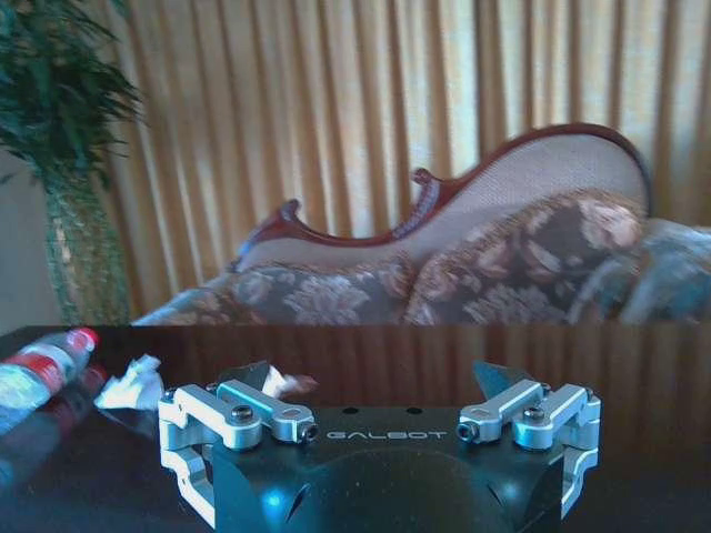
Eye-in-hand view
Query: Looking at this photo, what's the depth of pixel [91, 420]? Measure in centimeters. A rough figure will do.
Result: roughly 47 cm
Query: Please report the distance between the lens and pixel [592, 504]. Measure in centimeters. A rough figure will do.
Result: roughly 30 cm
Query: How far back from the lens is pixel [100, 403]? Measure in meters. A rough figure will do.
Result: roughly 0.49 m
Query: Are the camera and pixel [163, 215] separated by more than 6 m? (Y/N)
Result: N
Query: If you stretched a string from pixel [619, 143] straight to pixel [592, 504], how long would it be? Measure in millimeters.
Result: roughly 1570 mm
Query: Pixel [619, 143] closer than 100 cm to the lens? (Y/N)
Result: N
